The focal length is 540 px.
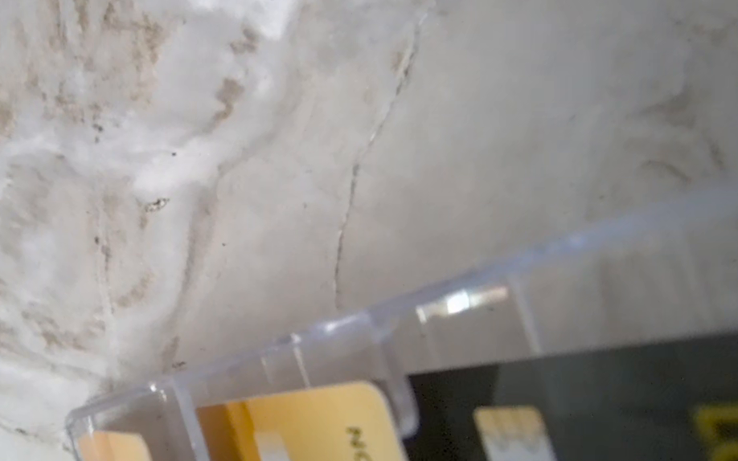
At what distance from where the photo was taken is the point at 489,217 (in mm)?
150

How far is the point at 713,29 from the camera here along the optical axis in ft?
0.570

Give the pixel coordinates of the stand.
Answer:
(284,352)

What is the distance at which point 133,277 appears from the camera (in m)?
0.124

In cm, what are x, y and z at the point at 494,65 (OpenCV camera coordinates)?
(2.8, -3.7, 15.8)

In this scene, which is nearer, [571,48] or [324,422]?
[324,422]

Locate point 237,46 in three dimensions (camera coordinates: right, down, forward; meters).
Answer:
(-0.034, -0.043, 0.141)

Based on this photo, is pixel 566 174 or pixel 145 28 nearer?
pixel 145 28

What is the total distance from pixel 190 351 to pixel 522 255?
85 millimetres

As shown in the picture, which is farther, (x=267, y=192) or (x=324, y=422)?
(x=267, y=192)

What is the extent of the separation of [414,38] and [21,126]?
0.101m

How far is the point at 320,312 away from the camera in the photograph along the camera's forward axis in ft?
0.441

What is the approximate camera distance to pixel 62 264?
119 mm

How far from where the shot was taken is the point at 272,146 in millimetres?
139

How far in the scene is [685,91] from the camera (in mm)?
169

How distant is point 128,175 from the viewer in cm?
12.8

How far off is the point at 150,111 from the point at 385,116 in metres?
0.059
